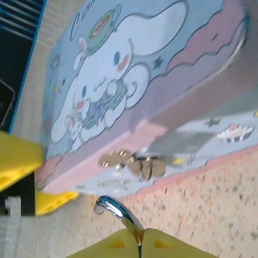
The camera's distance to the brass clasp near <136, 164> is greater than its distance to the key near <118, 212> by 5.6 centimeters.
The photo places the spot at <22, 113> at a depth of 61.7 centimeters.
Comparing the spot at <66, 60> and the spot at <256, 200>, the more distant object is the spot at <66, 60>.
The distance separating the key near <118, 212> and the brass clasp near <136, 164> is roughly 5.7 centimeters.
